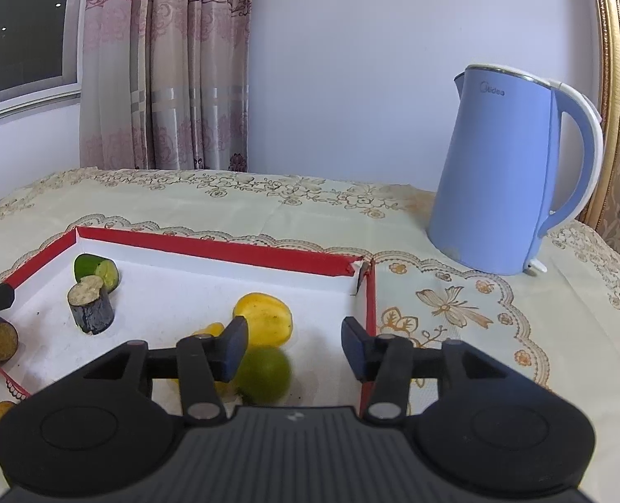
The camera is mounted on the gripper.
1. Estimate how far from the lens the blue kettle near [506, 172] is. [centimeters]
~27.0 cm.
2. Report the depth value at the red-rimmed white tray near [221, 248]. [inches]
~10.4 in.
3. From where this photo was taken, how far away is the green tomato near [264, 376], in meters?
~0.148 m.
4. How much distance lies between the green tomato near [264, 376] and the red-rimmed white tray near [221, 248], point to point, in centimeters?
~14.5 cm.
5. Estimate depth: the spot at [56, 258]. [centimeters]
~24.8 cm.
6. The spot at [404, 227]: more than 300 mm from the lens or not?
Yes.
